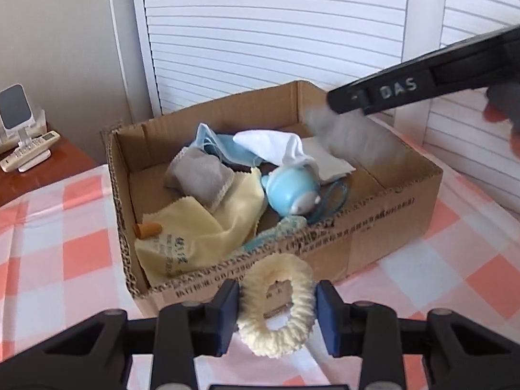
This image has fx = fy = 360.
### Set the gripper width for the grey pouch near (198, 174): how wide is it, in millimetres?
45mm

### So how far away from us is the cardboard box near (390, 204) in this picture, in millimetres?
255mm

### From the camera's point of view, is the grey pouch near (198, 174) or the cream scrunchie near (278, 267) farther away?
The grey pouch

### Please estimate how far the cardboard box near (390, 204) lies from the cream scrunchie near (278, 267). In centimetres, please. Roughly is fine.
13cm

